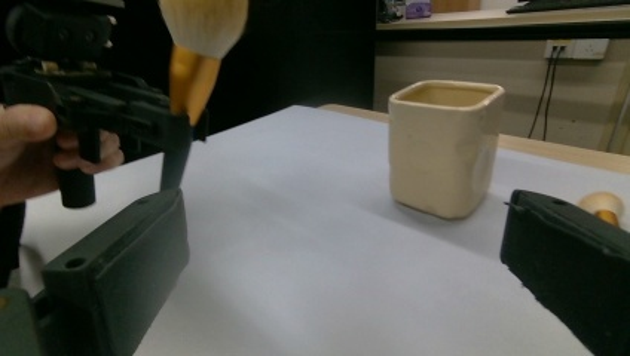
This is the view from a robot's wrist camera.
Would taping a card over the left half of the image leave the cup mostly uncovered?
yes
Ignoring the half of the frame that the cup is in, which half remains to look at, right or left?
left
